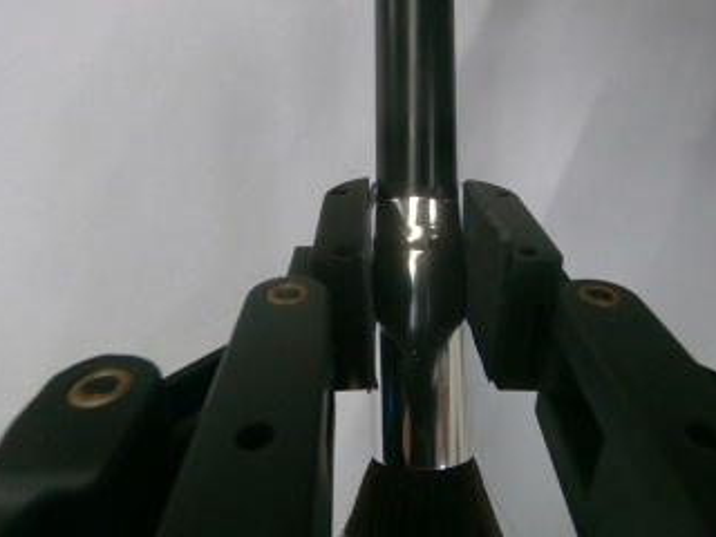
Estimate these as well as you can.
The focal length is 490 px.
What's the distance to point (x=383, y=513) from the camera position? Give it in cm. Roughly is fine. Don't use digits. eight centimetres
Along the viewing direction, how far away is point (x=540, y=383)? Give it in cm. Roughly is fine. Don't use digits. eight centimetres
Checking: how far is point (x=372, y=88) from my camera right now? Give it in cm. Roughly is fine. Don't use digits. eighteen centimetres
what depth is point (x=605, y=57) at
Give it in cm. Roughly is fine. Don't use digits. eighteen centimetres
